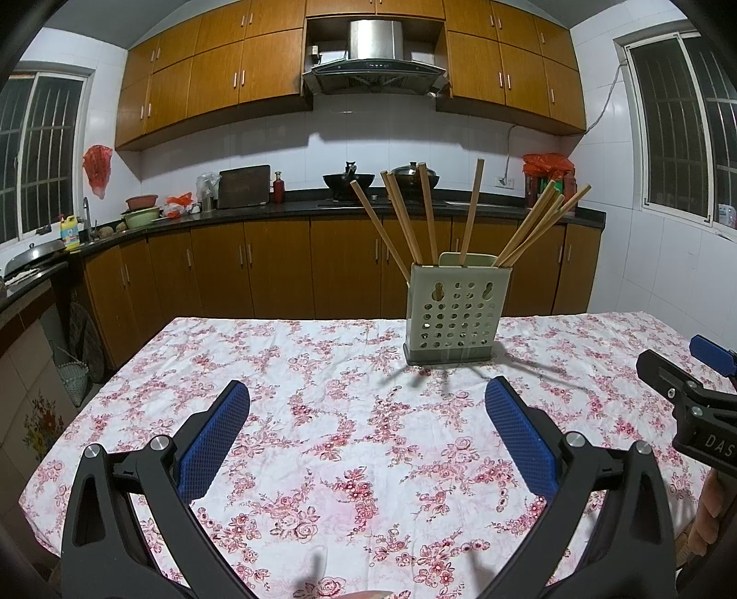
<question>Depth reading at the floral pink-and-white cloth at column 322, row 414?</question>
<answer>29.6 cm</answer>
<question>Please identify which of pixel column 380, row 479 and pixel column 510, row 152 is nearest the camera.</question>
<answer>pixel column 380, row 479</answer>
<question>Between pixel column 482, row 349 and pixel column 465, row 423, which is further from where the shot was taken?</question>
<answer>pixel column 482, row 349</answer>
<question>Depth of pixel column 205, row 171 from the viewer?</question>
<answer>181.9 cm</answer>
